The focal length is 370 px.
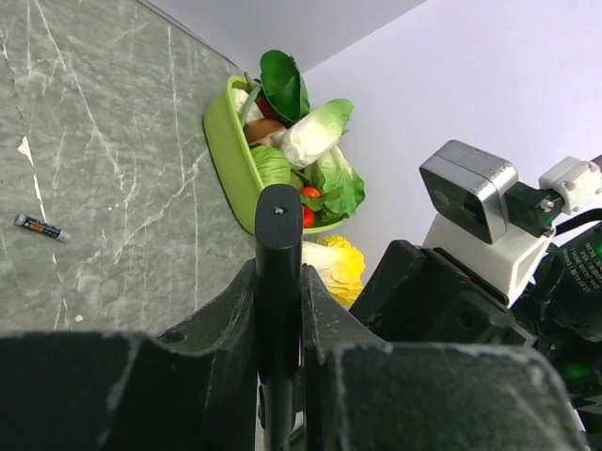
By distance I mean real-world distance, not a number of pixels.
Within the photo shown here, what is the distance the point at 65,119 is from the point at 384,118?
25.27 inches

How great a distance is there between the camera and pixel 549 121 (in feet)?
2.27

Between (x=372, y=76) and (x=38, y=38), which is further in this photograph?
(x=372, y=76)

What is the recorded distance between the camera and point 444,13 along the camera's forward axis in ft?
2.54

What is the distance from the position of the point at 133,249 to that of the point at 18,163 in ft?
0.42

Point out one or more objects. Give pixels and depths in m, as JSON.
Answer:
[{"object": "remote control", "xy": [278, 225], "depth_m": 0.104}]

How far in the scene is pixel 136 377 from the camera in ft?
0.12

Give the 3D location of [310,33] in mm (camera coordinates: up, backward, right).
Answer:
(425, -797, 24)

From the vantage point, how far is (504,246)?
0.592 ft

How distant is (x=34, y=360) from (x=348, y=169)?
0.78 meters

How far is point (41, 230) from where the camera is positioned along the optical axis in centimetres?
31.3

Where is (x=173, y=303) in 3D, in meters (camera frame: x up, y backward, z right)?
(-0.085, -0.417, -0.143)

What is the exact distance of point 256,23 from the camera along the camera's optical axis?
72.7 centimetres

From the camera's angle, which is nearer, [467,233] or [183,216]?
[467,233]

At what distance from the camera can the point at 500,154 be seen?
728 mm

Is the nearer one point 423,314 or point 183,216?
point 423,314

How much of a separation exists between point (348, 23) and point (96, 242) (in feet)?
2.32

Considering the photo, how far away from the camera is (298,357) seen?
12.1 centimetres
